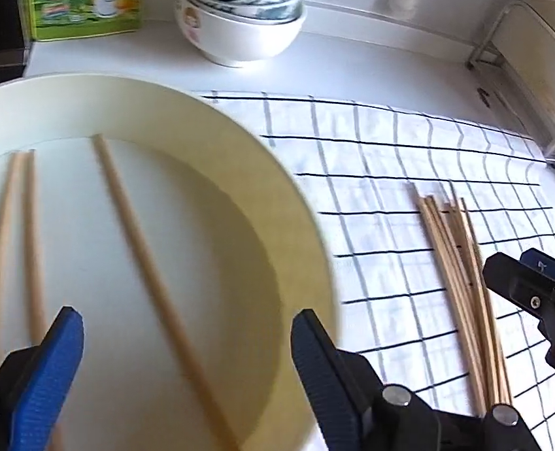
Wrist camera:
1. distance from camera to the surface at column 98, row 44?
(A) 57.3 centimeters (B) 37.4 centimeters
B
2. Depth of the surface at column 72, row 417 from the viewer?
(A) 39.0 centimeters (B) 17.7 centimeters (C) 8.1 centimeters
B
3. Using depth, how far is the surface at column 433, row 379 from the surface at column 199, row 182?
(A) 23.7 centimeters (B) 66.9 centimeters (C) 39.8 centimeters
A
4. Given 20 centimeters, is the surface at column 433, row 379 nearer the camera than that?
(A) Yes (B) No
B
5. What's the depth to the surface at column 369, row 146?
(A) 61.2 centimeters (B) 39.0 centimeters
B
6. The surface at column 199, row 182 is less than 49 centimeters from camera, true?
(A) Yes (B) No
A
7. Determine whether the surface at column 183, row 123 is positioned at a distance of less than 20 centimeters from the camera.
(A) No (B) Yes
A
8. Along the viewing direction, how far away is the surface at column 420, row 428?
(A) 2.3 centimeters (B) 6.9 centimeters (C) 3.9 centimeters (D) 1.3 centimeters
B
